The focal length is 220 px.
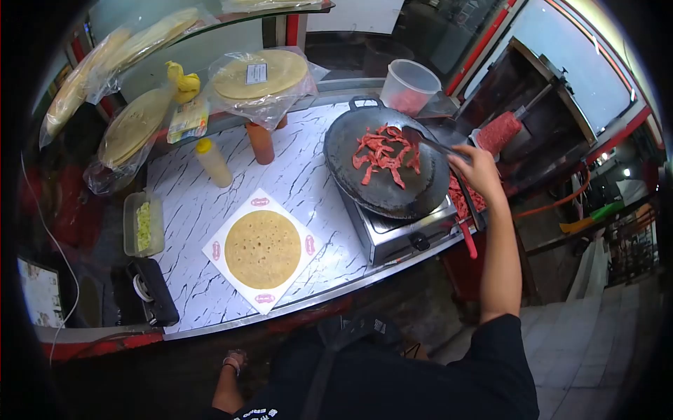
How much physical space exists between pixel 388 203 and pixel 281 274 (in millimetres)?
317

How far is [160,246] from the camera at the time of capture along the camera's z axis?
0.47 meters

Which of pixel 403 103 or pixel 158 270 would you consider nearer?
pixel 158 270

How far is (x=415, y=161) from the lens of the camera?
0.52 metres

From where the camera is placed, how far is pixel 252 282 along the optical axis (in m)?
0.50

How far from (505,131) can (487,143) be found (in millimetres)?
85

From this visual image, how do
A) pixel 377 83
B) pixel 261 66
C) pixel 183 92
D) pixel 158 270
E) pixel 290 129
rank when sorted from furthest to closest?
pixel 377 83
pixel 290 129
pixel 158 270
pixel 261 66
pixel 183 92

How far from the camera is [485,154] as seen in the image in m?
0.34

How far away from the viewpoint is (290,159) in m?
0.63

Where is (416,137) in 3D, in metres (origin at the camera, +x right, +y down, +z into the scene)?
(0.173, -0.195, 0.472)

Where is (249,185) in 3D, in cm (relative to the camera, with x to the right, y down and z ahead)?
(-28.1, -9.6, 58.6)

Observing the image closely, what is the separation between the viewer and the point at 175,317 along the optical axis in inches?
16.54

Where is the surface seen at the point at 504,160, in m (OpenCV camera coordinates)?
(0.621, -0.226, 0.647)

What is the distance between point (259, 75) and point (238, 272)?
48.4 centimetres

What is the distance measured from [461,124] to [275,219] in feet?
3.40

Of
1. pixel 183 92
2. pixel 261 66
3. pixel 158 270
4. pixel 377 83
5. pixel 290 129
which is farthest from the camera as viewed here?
pixel 377 83

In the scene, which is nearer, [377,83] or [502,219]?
[502,219]

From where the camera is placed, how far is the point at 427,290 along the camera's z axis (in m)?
1.63

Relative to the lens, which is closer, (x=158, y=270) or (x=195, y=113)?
(x=195, y=113)

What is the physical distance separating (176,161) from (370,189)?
657mm

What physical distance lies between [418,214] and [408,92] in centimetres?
55.1

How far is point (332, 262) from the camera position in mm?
563

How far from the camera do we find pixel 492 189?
0.33 m
